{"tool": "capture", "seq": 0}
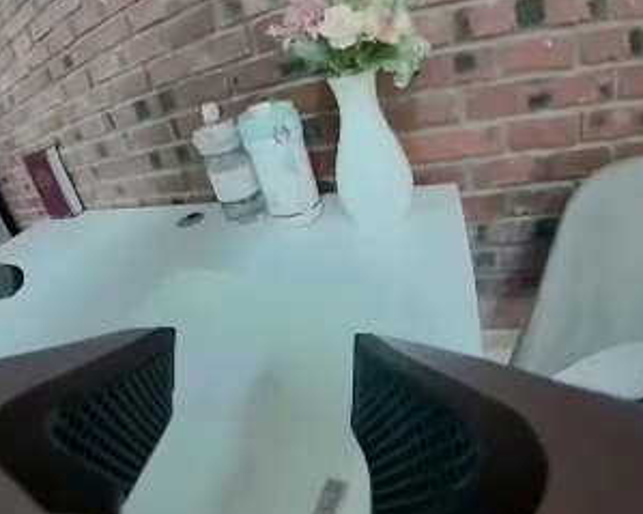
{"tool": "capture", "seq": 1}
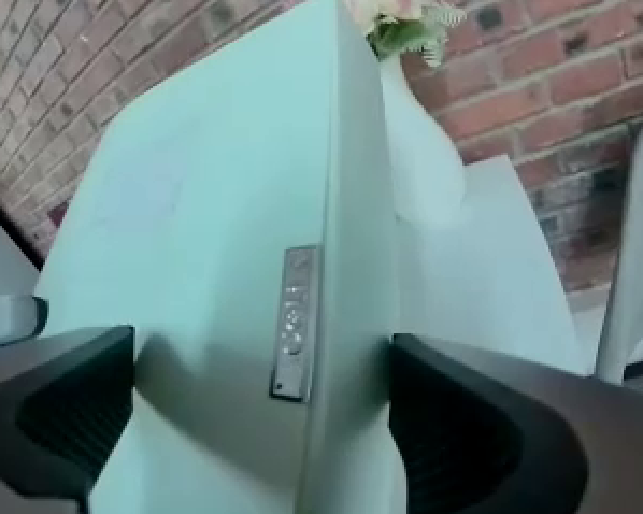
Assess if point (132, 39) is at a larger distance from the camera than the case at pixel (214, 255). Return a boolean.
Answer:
True
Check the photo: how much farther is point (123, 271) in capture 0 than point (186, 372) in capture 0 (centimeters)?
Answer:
The depth of point (123, 271) in capture 0 exceeds that of point (186, 372) in capture 0 by 18.2 cm.
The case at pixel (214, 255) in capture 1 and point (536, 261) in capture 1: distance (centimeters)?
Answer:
The distance separating the case at pixel (214, 255) in capture 1 and point (536, 261) in capture 1 is roughly 30.7 cm.
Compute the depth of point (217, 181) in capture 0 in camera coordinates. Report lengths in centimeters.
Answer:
From where the picture was taken, point (217, 181) in capture 0 is about 48.3 cm away.
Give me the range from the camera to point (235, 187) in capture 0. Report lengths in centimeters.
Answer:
From the look of it, point (235, 187) in capture 0 is 48.6 cm from the camera.
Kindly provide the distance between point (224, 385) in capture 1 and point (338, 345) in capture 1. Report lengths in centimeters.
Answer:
distance from point (224, 385) in capture 1 to point (338, 345) in capture 1 is roughly 3.2 cm
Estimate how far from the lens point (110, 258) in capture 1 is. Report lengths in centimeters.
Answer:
From the lens, point (110, 258) in capture 1 is about 11.4 cm away.
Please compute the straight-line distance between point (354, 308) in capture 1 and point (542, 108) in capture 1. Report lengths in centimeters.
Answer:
The vector from point (354, 308) in capture 1 to point (542, 108) in capture 1 has a length of 47.2 cm.
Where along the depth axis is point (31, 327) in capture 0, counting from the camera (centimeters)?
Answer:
From the look of it, point (31, 327) in capture 0 is 40.7 cm from the camera.
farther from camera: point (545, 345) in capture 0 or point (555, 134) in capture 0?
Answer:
In terms of distance to the camera, between point (545, 345) in capture 0 and point (555, 134) in capture 0 the larger belongs to point (555, 134) in capture 0.
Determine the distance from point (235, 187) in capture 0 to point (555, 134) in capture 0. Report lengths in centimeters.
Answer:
Going straight from point (235, 187) in capture 0 to point (555, 134) in capture 0 covers 50.1 cm.
